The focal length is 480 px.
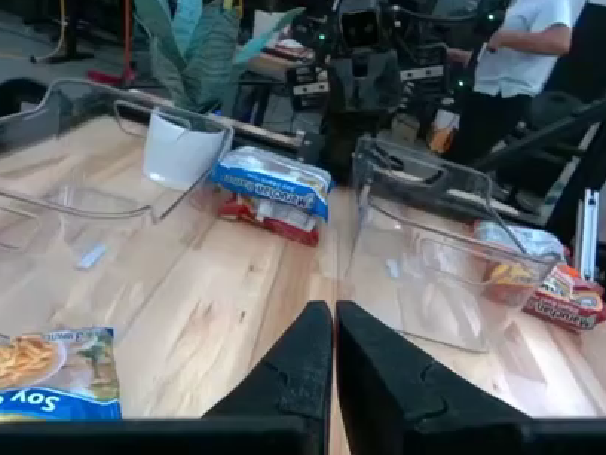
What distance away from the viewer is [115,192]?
0.517m

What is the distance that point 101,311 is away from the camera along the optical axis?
345 mm

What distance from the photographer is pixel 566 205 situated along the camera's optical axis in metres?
0.741

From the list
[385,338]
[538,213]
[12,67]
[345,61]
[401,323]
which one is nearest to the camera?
[385,338]

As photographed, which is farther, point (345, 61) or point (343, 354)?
point (345, 61)

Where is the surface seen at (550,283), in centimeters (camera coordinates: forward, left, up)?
(55.8, -28.4, -6.4)

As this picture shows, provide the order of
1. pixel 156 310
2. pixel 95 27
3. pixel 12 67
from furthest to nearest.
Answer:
pixel 95 27 > pixel 12 67 > pixel 156 310

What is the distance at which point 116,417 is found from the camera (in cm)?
23.3

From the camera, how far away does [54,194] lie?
1.551 ft

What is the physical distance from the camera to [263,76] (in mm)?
2029

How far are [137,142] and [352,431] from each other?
2.128 feet

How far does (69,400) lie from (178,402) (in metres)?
0.079

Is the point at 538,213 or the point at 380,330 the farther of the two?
the point at 538,213

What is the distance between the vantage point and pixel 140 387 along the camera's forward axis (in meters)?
0.296

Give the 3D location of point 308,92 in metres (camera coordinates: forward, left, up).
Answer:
(0.599, -0.006, 0.166)

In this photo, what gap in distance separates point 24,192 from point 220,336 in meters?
0.255

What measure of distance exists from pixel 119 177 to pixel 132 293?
0.219 meters

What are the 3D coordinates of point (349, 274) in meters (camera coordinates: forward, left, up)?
(0.495, -0.047, -0.048)

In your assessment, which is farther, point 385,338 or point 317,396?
point 385,338

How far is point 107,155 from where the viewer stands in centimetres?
59.4

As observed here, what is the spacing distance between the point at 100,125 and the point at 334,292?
441mm

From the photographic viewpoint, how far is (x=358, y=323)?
0.092 m

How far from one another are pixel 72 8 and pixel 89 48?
0.453 m
